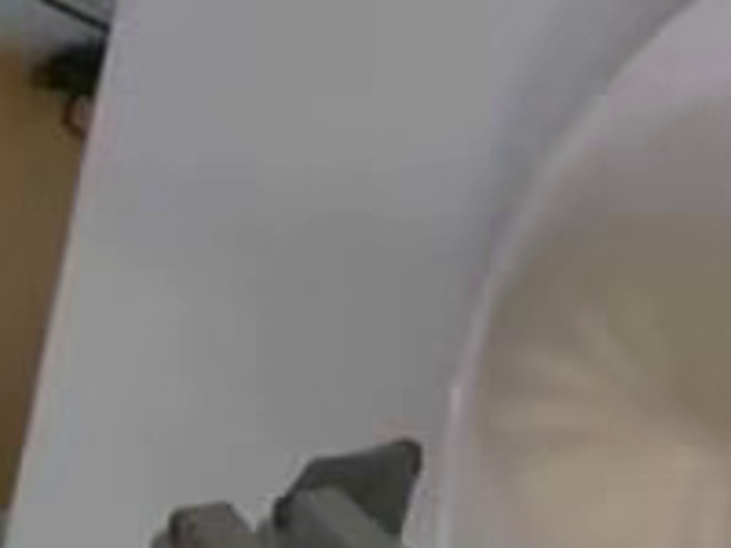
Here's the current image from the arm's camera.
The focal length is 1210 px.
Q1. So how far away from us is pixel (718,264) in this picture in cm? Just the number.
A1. 27.2

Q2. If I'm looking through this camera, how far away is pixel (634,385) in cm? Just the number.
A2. 25.4

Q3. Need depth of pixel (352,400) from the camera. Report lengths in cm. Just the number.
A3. 33.0

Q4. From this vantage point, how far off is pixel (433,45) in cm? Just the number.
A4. 32.4

